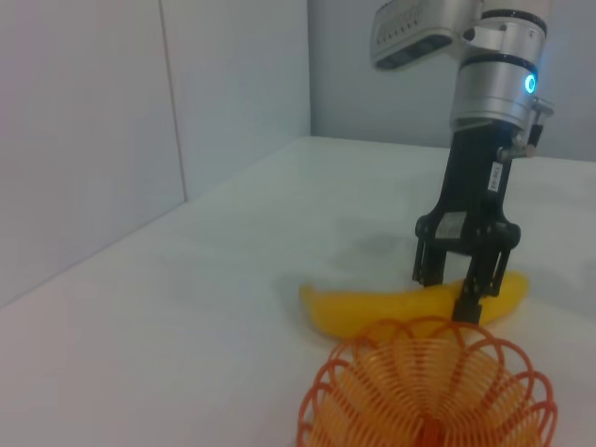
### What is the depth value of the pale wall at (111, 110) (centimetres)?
Somewhere near 57 cm.

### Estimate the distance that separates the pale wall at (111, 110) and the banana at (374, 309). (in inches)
Straight line: 13 in.

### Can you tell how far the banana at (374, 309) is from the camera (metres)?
It's roughly 0.43 m from the lens.

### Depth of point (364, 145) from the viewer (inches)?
That's 37 in.

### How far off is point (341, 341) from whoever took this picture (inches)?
It's 17 in away.

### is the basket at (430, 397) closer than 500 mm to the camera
Yes.

